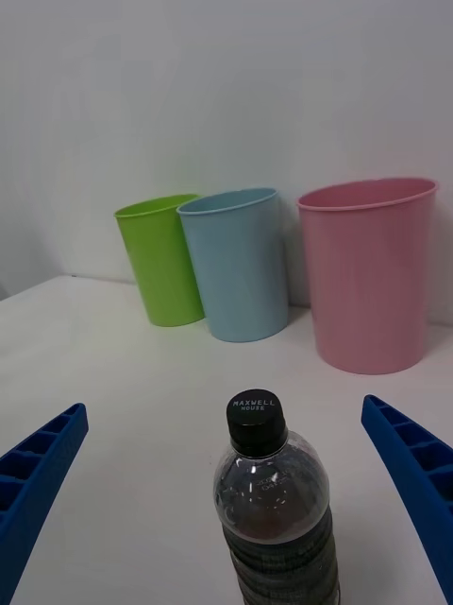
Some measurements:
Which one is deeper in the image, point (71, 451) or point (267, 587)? point (267, 587)
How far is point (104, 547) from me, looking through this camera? 332 mm
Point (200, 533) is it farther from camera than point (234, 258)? no
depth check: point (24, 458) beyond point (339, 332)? no
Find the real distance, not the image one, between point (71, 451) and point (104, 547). 275 mm
